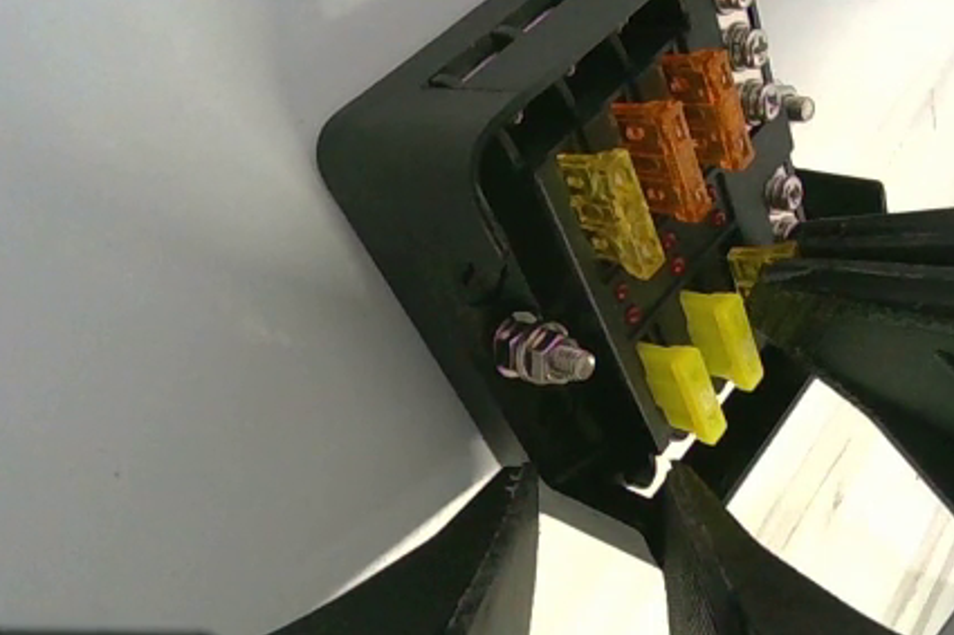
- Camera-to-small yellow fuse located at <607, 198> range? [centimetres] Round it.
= 12
